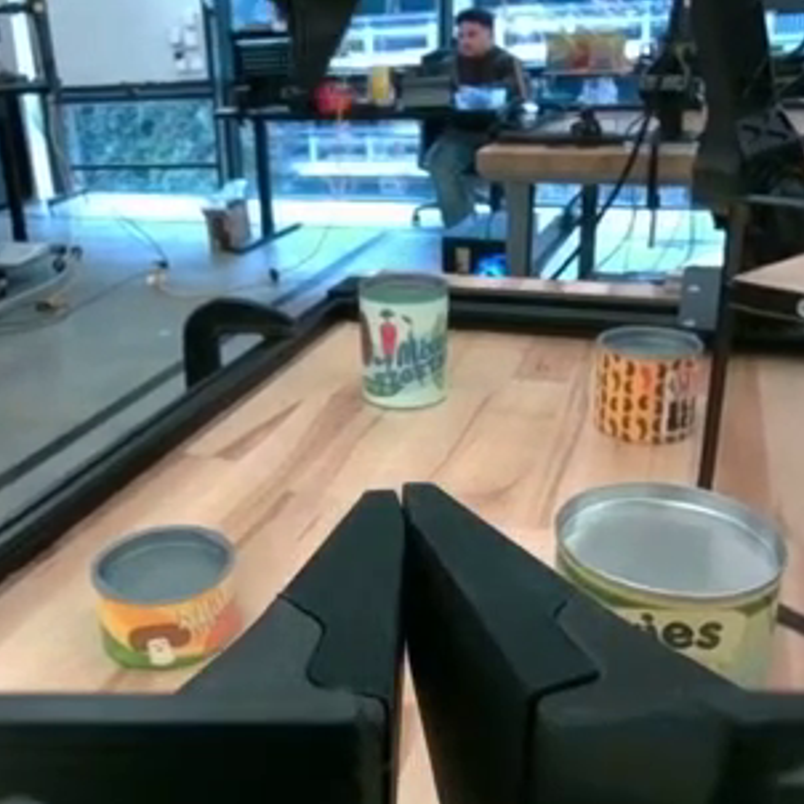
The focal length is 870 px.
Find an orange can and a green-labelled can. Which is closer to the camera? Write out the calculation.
Orange can: pixel (648, 360), depth ≈ 52.5 cm
Green-labelled can: pixel (672, 552), depth ≈ 26.1 cm
Depths: 26.1 < 52.5
Answer: green-labelled can
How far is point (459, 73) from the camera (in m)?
3.317
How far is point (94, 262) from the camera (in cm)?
432.2
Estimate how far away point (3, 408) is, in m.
2.705
